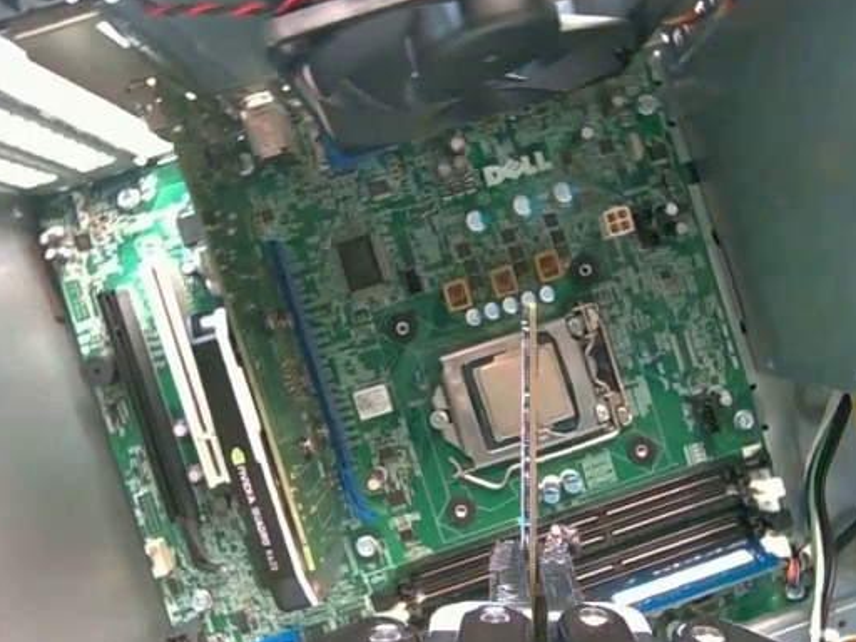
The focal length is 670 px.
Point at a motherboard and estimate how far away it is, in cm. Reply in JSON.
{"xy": [293, 310], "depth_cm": 24.5}
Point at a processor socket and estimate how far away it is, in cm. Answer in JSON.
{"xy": [579, 385], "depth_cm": 25.9}
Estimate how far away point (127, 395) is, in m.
0.244
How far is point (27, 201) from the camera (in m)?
0.245
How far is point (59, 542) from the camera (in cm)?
21.4
